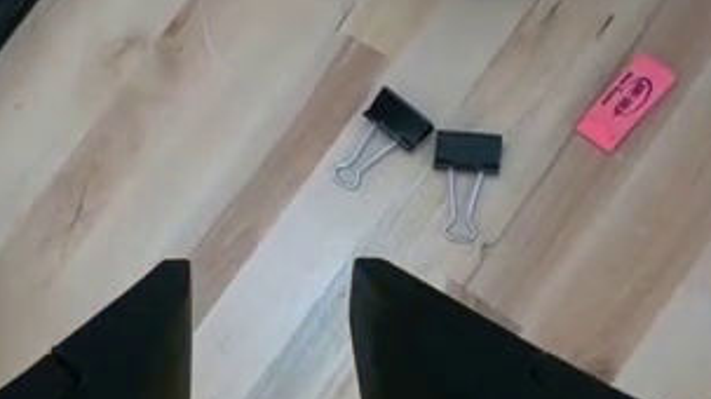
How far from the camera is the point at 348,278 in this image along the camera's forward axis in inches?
16.02

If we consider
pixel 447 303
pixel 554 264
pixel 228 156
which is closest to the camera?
pixel 447 303

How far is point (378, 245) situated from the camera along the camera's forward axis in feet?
1.34

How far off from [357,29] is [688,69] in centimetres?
16.8

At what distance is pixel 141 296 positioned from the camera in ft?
0.29

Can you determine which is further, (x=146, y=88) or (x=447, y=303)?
(x=146, y=88)

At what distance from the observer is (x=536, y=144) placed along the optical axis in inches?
16.28

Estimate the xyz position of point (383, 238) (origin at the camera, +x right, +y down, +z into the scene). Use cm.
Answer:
(1.3, 2.0, 41.0)

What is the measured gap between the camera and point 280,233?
0.42 metres

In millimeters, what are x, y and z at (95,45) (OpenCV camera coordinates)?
(-165, -98, 459)

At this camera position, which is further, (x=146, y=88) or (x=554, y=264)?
(x=146, y=88)

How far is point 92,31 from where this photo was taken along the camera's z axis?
461 mm

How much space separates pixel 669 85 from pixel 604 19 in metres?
0.05

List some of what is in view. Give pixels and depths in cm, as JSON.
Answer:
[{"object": "pink eraser", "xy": [625, 104], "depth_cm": 41.0}]

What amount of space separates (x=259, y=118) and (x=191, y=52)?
0.06 m

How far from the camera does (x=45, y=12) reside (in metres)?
0.47

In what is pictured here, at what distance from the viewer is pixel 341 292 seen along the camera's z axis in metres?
0.41

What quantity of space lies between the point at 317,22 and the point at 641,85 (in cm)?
17.3
